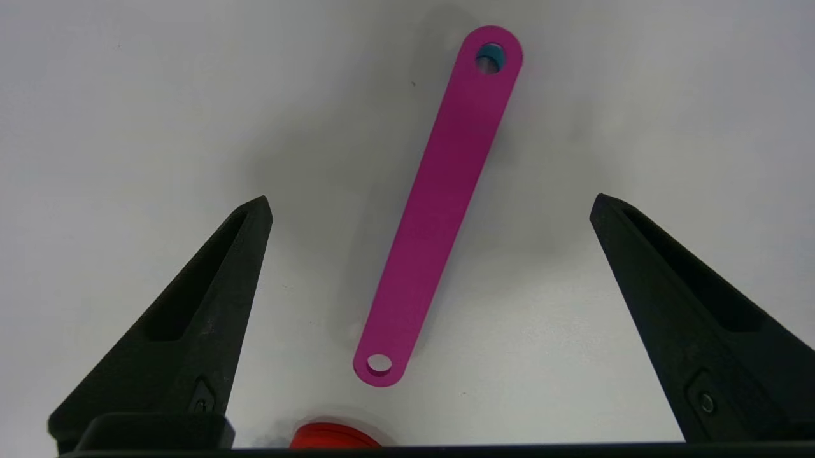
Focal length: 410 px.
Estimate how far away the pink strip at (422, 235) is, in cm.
14.1
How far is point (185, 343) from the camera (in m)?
0.07
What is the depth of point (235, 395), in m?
0.17
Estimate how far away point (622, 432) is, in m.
0.17
